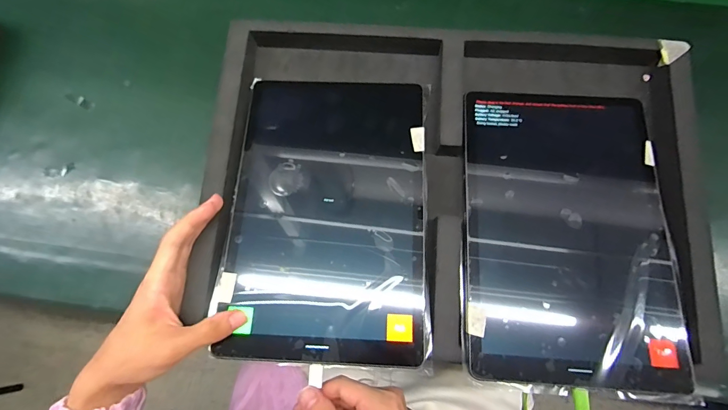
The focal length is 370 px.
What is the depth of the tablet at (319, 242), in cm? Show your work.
Opposite edges: (321, 82), (321, 364)
Physical size ≈ 24.7 cm
Size in the image = 364 - 82 = 282 px
Distance from the camera = focal length · physical size / size in the image = 370 · 24.7 / 282 = 32.4 cm
